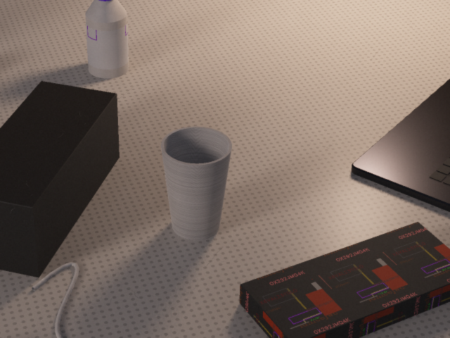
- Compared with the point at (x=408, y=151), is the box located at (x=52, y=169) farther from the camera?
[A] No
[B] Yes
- A
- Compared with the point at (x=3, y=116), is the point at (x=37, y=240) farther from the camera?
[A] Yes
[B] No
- B
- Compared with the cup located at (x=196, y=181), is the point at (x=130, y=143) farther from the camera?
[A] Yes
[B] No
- A
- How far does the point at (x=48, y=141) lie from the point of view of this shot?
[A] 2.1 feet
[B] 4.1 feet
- B
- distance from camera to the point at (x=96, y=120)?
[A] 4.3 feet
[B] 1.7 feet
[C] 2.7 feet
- A
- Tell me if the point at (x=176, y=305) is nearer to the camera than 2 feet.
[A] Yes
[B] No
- B
